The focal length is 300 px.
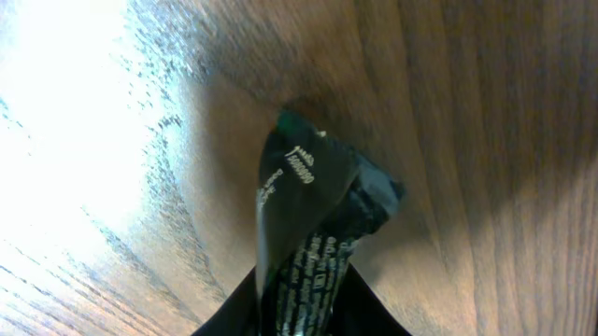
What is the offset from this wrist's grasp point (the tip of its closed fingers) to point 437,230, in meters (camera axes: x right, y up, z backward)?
(0.047, 0.013, -0.007)

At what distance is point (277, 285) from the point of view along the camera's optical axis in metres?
0.055

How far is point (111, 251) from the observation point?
85 mm

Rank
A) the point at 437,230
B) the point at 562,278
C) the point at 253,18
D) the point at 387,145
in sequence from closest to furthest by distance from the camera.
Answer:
the point at 253,18
the point at 387,145
the point at 437,230
the point at 562,278

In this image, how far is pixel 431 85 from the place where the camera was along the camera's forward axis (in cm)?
7.5

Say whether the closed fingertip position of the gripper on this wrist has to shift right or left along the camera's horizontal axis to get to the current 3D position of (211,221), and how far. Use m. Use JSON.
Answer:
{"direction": "left", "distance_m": 0.024}

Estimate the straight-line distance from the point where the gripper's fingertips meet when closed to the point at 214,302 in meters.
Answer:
0.032

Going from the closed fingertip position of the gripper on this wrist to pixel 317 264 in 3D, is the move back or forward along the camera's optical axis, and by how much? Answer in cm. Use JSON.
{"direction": "back", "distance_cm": 4.1}

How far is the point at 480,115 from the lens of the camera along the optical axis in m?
0.082

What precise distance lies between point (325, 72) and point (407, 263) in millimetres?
77

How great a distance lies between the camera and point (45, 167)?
6.9 cm

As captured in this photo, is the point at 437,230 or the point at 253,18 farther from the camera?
the point at 437,230

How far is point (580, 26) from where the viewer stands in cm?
7.4

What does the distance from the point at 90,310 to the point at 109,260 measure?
0.078ft

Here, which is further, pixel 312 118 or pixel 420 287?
pixel 420 287

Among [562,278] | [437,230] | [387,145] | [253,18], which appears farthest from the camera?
[562,278]

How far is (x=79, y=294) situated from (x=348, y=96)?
0.321ft

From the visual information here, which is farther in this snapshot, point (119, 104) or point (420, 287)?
point (420, 287)

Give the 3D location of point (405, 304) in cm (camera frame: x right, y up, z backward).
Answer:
(4.3, -5.6, -12.3)

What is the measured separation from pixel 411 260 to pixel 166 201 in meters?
0.084

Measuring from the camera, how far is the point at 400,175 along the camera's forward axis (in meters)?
0.088

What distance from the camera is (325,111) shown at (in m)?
0.074

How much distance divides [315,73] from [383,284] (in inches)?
3.27

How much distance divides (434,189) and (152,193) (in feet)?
0.264

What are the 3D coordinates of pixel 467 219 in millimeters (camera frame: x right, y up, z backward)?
(57, -18, -103)

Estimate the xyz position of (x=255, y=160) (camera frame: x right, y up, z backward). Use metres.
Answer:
(-0.012, 0.002, -0.077)

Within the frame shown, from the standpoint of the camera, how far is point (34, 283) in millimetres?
86
